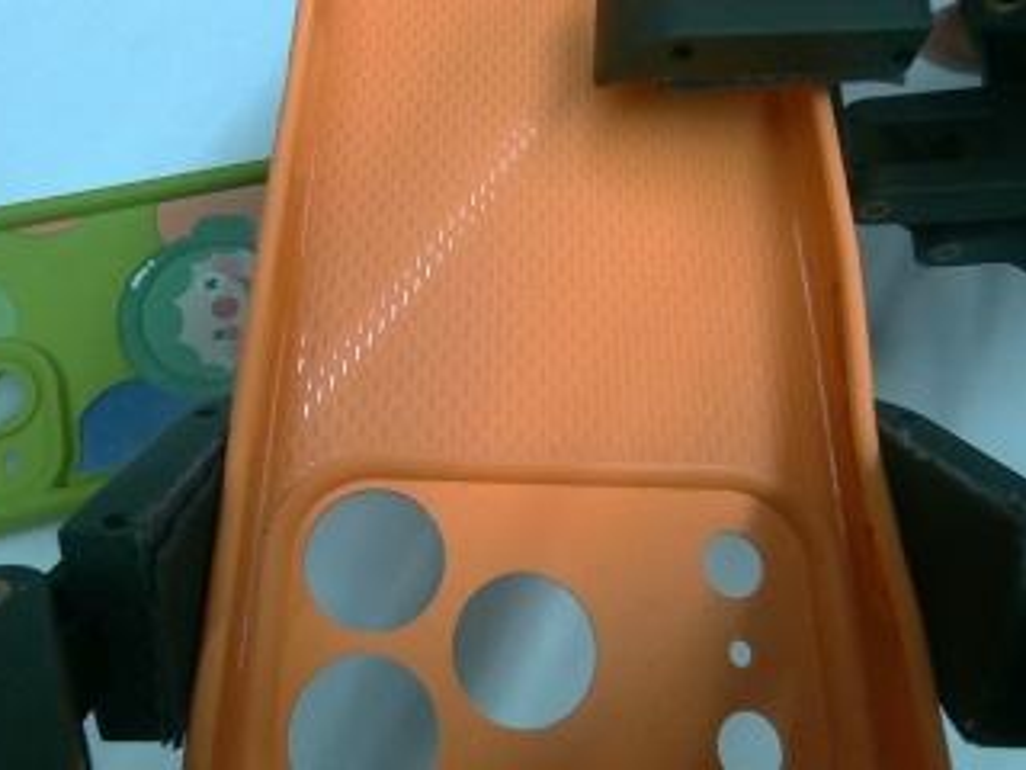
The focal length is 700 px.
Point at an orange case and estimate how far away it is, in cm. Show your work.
Position in the image: (559, 341)
Edge pixels: (242, 383), (867, 383)
Size in pixels = 867 - 242 = 625 px
True size: about 6.8 cm
Distance from the camera = focal length * true size / size in pixels = 700 * 6.8 / 625 = 7.6 cm
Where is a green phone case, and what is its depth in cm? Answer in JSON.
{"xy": [52, 309], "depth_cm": 15.7}
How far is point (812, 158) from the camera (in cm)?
9.2
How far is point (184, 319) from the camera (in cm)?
15.9
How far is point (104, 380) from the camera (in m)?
0.154
